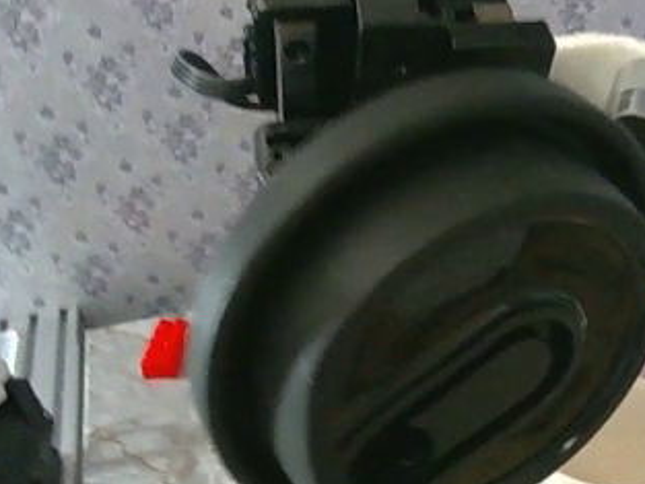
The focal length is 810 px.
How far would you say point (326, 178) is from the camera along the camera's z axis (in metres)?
0.113

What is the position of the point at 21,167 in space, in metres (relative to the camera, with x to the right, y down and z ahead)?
(-0.278, -0.068, 0.755)

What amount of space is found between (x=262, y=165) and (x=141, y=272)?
671mm

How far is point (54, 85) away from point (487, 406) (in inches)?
26.40

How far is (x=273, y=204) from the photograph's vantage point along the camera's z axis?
4.55 inches

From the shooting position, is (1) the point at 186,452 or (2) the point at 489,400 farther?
(1) the point at 186,452

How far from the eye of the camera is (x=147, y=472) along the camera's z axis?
62.5cm

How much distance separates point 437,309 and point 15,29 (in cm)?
66.8

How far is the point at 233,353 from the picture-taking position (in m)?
0.120

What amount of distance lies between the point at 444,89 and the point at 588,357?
2.14 inches

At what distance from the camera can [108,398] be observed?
706 millimetres

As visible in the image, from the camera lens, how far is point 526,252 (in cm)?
12.0

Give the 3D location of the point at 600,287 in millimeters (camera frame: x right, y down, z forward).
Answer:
(45, 7, 130)

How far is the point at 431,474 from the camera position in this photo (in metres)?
0.131

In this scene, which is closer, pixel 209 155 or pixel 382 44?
pixel 382 44

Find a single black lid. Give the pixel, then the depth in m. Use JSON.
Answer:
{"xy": [433, 328], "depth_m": 0.120}

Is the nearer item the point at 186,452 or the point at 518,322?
the point at 518,322

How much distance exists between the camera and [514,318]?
12.2 centimetres
